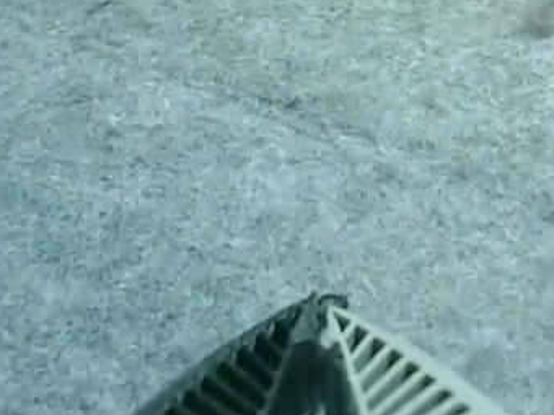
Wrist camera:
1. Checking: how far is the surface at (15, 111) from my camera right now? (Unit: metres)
It's about 0.262 m away.
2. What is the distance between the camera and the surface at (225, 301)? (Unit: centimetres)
21.5 cm, roughly.
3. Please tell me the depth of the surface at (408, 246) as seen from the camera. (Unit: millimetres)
About 217 mm from the camera.
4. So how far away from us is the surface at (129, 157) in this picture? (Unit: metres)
The camera is 0.247 m from the surface at (129, 157).
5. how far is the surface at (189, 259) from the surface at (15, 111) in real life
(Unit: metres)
Roughly 0.088 m.
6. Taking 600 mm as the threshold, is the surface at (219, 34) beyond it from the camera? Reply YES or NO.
NO
